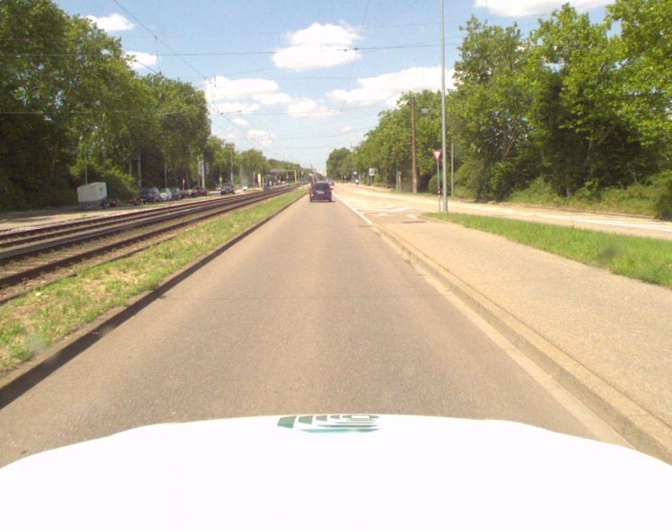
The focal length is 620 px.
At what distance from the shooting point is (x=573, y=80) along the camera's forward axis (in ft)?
98.6

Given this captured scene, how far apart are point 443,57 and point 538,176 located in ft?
66.8

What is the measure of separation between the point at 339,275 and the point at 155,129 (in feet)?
232

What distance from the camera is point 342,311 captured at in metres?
7.40

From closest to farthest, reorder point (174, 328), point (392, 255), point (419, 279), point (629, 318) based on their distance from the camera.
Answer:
point (629, 318) → point (174, 328) → point (419, 279) → point (392, 255)

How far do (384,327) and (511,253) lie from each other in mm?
5332

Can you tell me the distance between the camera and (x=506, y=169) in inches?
1821

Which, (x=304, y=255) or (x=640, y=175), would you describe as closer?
(x=304, y=255)

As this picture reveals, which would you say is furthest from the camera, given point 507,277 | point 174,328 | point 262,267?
point 262,267

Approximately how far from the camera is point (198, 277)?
1012 centimetres

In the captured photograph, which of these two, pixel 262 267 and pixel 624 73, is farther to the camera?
pixel 624 73

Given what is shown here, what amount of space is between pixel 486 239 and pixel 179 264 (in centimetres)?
657

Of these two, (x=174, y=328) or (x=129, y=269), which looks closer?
(x=174, y=328)

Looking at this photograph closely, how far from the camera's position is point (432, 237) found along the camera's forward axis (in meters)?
14.7

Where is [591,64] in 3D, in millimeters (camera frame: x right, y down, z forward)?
(13104, -10216, 31361)

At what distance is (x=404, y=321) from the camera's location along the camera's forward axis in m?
7.00

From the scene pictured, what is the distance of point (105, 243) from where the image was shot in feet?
55.2

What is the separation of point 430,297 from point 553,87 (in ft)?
102

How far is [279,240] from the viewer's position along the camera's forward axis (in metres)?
16.3

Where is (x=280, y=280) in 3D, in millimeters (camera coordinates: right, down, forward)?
(-861, 201, 9700)

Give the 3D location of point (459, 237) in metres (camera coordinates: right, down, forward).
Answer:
(2.79, -0.67, 14.39)

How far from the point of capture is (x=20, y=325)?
230 inches

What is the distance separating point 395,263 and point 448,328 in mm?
4984
